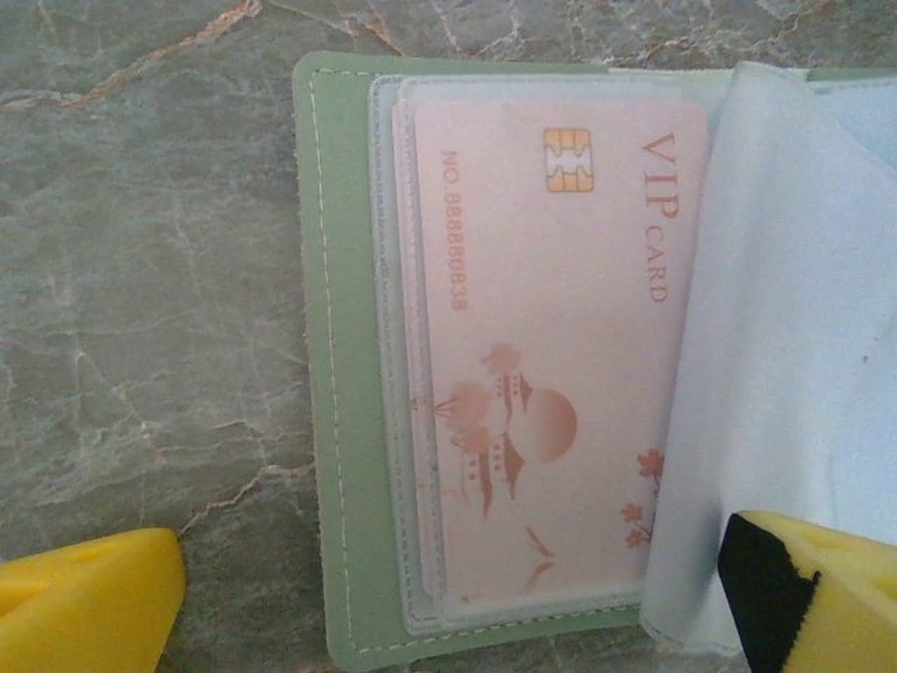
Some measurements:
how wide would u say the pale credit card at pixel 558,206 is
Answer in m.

My estimate is 0.045 metres.

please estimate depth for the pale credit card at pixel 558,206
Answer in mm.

The depth is 96 millimetres.

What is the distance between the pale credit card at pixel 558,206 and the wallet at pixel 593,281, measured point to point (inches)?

I get 0.6 inches.

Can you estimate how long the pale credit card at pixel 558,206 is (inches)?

3.5 inches, roughly.

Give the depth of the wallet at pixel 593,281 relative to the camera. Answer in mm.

97 millimetres, roughly.

